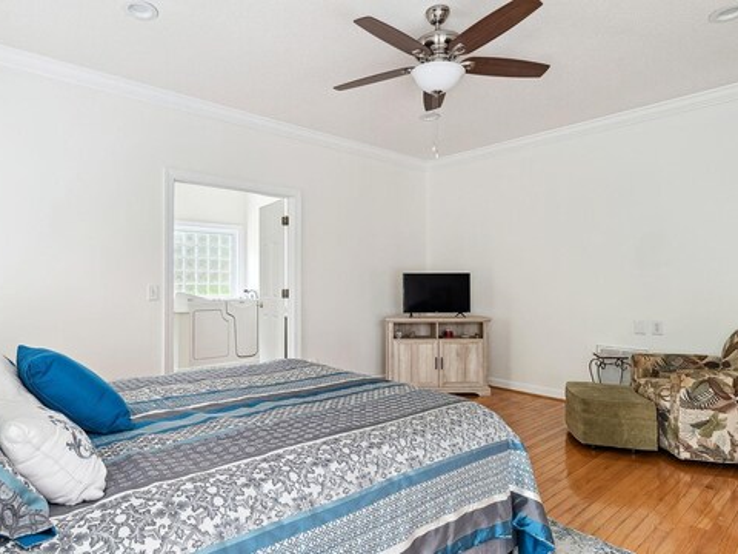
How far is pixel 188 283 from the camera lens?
6.30 meters

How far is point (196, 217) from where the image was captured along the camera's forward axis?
20.5 feet

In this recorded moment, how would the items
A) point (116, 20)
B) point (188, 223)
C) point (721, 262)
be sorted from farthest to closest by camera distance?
1. point (188, 223)
2. point (721, 262)
3. point (116, 20)

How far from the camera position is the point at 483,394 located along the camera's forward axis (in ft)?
16.4

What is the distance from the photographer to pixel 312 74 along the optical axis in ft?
10.7

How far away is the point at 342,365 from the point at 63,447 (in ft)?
12.4

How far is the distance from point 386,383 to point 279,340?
8.00 ft

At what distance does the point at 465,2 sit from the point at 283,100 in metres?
1.70

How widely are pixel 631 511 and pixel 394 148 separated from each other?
3803 mm

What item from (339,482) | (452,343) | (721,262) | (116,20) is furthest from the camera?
(452,343)

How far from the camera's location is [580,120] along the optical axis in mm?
4494

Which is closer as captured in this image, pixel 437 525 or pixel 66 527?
pixel 66 527

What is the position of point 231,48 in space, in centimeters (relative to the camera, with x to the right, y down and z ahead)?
(-85, -141, 285)

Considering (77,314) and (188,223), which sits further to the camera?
(188,223)

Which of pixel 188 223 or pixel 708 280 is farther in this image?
pixel 188 223

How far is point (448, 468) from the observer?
68.4 inches

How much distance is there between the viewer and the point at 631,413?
3473 millimetres

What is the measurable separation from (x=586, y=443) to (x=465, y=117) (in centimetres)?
279

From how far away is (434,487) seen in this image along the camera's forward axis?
1.67 metres

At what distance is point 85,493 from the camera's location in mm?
1099

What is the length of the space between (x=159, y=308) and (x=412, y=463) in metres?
2.57

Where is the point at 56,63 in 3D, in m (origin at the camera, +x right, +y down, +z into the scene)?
(-2.05, -1.40, 2.91)

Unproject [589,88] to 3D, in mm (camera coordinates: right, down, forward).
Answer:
(1636, -1413, 3726)
